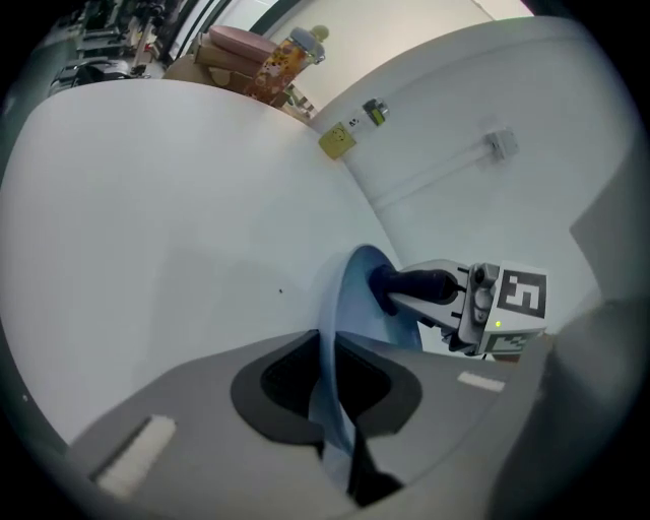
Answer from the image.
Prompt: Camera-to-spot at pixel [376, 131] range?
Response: 14.8 inches

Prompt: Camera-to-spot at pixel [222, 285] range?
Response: 3.1 inches

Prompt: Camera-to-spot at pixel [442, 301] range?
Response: 6.1 inches

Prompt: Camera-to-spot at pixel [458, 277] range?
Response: 6.3 inches

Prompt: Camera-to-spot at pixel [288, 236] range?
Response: 5.4 inches

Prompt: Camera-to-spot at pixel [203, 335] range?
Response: 2.4 inches

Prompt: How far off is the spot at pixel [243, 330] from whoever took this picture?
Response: 3.1 inches

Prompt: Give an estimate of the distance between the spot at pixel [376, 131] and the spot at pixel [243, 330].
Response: 22.0 inches

